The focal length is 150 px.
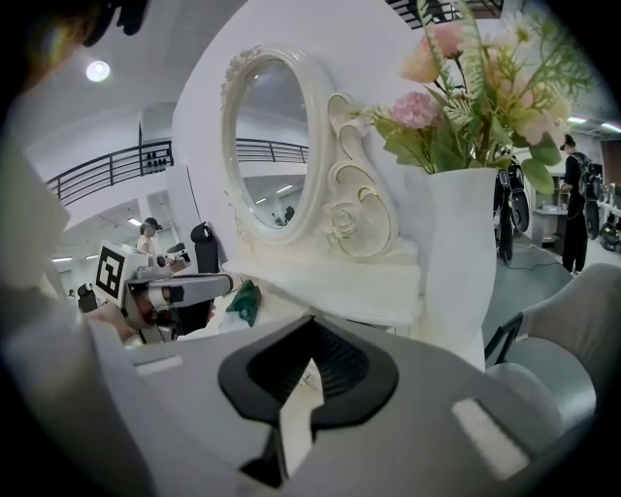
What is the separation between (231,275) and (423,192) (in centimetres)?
64.9

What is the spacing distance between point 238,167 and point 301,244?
466mm

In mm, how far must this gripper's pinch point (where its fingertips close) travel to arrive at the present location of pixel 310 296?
137

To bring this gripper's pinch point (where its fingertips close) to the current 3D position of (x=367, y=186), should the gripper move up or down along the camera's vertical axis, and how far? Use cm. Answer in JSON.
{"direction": "up", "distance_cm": 15.0}

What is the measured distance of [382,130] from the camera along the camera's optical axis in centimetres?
12.6

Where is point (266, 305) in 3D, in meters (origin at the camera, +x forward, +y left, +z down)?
(0.392, 0.134, 0.179)

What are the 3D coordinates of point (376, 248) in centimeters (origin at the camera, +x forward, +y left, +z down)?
(25.7, -11.8, 1.0)

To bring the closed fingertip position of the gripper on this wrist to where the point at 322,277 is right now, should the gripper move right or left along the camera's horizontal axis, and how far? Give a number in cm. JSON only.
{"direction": "right", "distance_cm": 2.7}

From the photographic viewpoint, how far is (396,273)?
228 millimetres

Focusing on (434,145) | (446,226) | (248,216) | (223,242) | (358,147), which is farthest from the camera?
(223,242)

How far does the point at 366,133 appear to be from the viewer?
0.735 feet

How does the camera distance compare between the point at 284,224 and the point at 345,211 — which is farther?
the point at 284,224

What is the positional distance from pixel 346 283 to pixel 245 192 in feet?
1.818

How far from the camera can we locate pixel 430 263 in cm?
16.3

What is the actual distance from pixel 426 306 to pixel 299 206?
0.309 m

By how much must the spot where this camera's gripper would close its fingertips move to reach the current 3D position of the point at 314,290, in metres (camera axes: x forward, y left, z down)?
(0.145, -0.010, 0.031)

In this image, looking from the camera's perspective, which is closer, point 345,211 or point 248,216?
point 345,211

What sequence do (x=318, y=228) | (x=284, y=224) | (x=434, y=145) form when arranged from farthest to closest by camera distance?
(x=284, y=224) > (x=318, y=228) > (x=434, y=145)

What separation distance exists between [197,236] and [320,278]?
1345 millimetres

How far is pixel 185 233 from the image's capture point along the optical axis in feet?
4.238

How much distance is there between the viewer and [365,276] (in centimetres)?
24.9

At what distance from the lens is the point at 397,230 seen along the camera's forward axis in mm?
238

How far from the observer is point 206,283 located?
0.507 ft

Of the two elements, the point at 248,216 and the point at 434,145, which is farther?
the point at 248,216

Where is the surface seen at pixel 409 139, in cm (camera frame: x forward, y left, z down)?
(11.9, -10.3, -11.1)

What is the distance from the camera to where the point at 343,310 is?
18.5 cm

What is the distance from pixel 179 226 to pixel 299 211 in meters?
1.671
